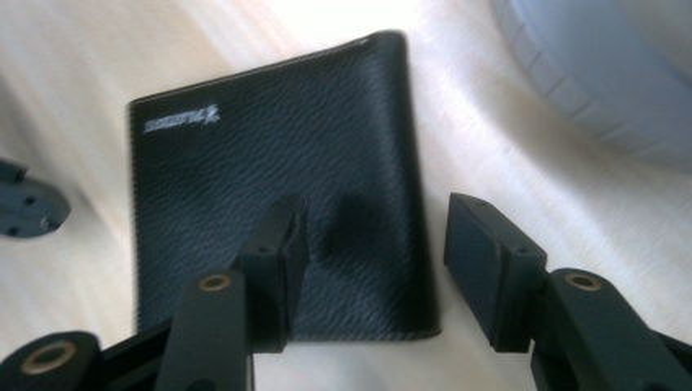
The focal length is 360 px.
[request] What's the range from the camera to the point at [177, 153]? Roughly is fine.
[reply] 5 inches
[request] nearer the camera? the point at [451, 375] or the point at [28, 256]
[reply] The point at [451, 375]
[request] Next, the distance between the point at [434, 67] and the point at [191, 217]. Roughly is fine.
[reply] 4 inches
